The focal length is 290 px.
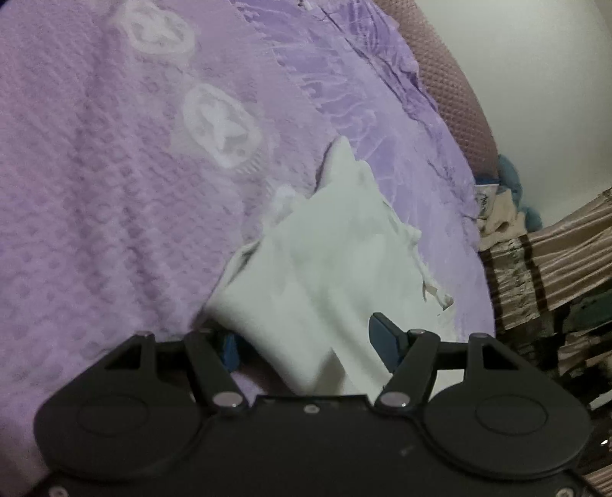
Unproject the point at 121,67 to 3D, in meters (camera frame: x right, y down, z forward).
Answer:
(-0.118, -0.115, 0.119)

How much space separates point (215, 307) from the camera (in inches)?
5.09

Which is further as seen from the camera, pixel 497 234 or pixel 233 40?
pixel 497 234

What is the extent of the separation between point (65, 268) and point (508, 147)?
2.615 meters

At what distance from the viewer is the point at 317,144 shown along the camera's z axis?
11.51 inches

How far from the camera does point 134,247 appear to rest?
11.2 centimetres

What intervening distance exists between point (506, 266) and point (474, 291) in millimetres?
1200

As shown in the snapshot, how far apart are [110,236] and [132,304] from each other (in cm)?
3.1

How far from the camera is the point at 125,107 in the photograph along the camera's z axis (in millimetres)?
121

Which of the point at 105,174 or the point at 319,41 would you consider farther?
the point at 319,41

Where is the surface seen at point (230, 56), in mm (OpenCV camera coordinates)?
(-81, -193, 226)

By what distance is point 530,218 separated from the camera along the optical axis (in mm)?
2028

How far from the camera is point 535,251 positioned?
159.8cm

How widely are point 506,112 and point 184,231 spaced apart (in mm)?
2469

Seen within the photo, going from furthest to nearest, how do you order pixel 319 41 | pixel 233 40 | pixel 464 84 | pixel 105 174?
pixel 464 84 > pixel 319 41 > pixel 233 40 > pixel 105 174

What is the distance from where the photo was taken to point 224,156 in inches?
6.97

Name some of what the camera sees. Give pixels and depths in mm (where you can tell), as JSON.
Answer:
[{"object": "purple bedspread", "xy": [114, 190], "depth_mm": 109}, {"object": "small white garment", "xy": [325, 267]}, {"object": "white wall", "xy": [536, 77]}]

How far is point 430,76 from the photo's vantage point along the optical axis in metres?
1.455
